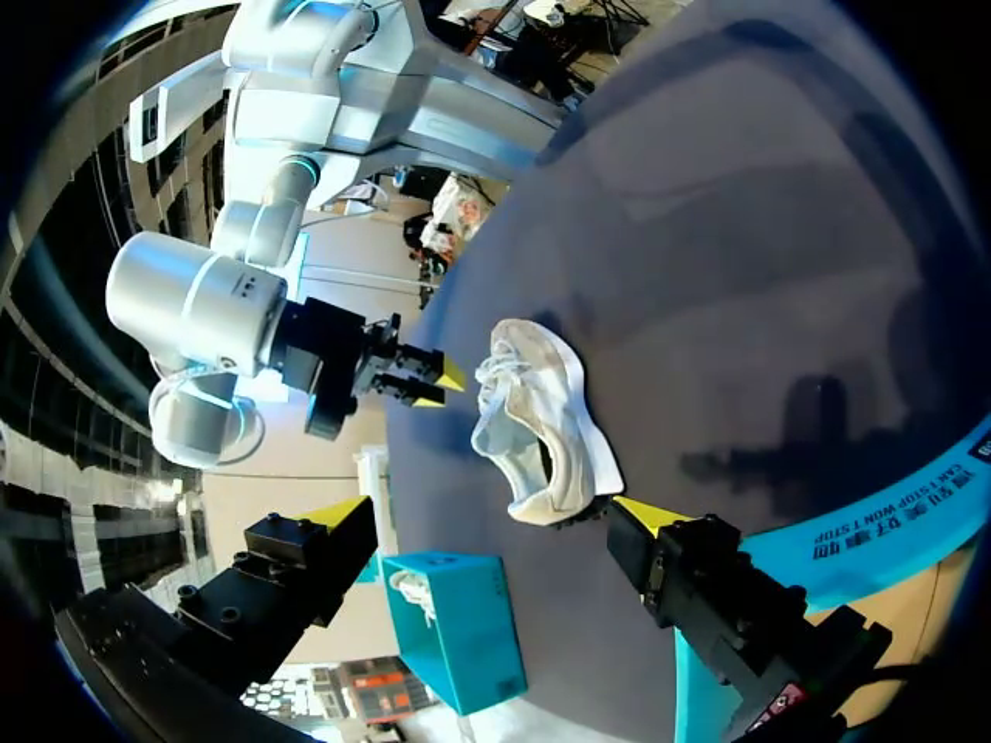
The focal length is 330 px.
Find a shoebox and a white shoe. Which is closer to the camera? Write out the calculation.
Shoebox: pixel (466, 657), depth ≈ 39.1 cm
White shoe: pixel (531, 395), depth ≈ 35.0 cm
Depths: 35.0 < 39.1
Closer: white shoe
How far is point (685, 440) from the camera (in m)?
0.275
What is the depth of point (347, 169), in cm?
62.6
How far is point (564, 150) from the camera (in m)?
0.432
